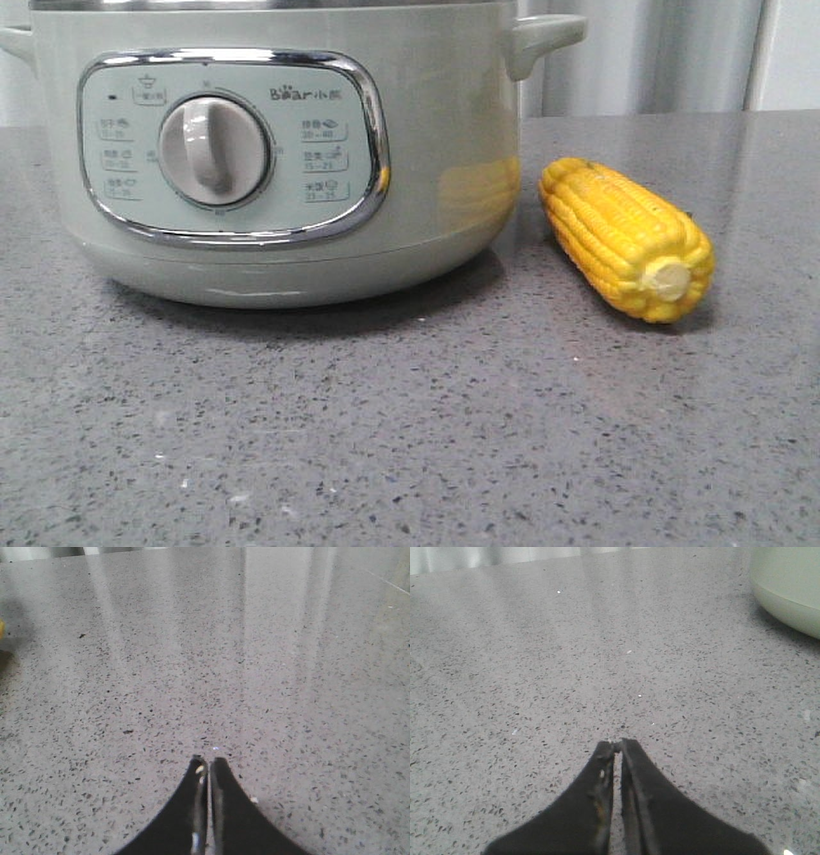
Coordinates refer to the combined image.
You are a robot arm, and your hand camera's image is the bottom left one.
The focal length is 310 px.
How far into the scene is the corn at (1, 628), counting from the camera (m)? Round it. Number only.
0.29
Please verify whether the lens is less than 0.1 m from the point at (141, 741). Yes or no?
No.
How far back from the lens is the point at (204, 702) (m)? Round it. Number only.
0.22
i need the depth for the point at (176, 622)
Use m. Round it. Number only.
0.33
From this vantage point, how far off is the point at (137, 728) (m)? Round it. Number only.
0.20
